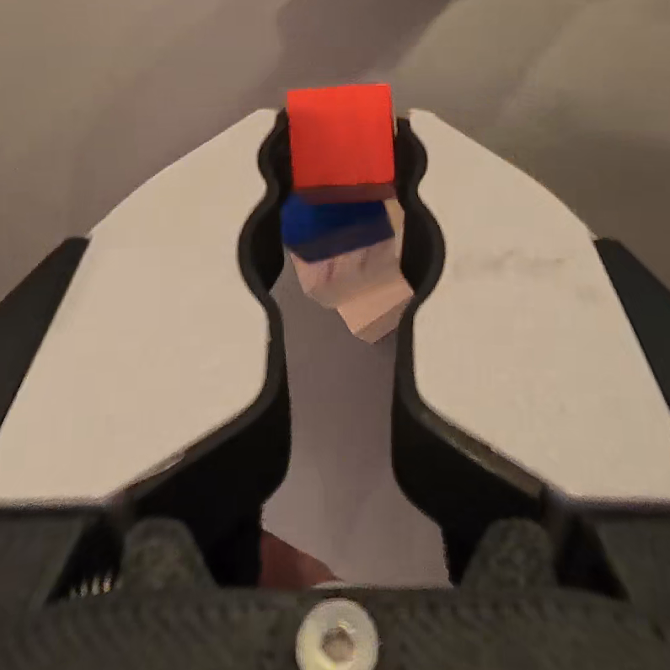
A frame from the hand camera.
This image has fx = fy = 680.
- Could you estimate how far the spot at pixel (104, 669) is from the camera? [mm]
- 55 millimetres
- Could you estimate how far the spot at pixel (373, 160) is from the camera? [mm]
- 123 millimetres
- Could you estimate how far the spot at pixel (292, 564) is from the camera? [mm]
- 265 millimetres
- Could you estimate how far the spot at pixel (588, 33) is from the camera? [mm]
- 261 millimetres
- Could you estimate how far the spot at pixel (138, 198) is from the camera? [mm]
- 99 millimetres
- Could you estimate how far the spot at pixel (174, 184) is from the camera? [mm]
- 102 millimetres
